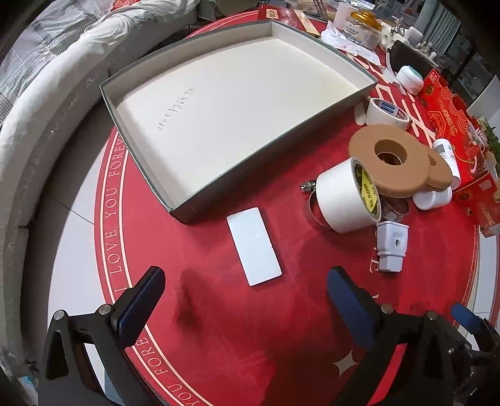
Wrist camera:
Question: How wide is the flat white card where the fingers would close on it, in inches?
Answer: 0.9

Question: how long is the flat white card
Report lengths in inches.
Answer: 2.0

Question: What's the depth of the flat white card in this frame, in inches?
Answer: 5.0

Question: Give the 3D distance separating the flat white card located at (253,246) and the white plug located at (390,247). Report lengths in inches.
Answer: 4.4

